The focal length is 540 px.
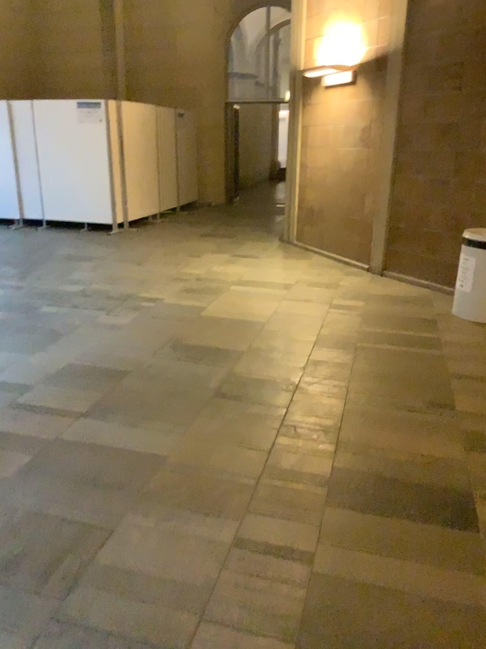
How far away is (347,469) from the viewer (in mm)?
2463

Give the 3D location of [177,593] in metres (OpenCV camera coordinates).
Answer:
(-0.21, 0.91, 1.77)

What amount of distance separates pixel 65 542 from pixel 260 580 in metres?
0.73

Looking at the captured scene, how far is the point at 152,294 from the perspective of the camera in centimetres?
498

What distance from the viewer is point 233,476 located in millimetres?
2391

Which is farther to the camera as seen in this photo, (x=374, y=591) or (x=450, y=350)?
(x=450, y=350)

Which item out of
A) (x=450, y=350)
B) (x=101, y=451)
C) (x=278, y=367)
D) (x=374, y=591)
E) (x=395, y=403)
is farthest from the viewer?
(x=450, y=350)

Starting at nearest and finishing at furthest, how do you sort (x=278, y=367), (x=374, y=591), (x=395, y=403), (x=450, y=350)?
(x=374, y=591)
(x=395, y=403)
(x=278, y=367)
(x=450, y=350)

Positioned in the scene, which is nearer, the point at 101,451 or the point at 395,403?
the point at 101,451

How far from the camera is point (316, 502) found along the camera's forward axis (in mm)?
2230

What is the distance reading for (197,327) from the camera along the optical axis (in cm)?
422

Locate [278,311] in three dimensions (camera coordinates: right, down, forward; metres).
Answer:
(0.31, -0.05, 4.62)

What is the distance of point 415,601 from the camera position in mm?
1763

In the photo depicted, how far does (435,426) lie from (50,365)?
7.78ft

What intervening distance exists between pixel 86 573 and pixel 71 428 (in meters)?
1.02

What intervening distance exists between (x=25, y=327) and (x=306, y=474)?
2.67m

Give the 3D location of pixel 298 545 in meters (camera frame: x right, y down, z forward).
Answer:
(0.21, 0.84, 1.99)

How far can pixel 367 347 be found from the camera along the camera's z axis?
12.8 ft

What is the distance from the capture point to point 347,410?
299cm

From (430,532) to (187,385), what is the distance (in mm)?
1647

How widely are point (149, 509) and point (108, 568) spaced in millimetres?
325

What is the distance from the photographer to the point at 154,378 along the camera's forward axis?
3.35m

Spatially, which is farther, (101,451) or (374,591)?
(101,451)
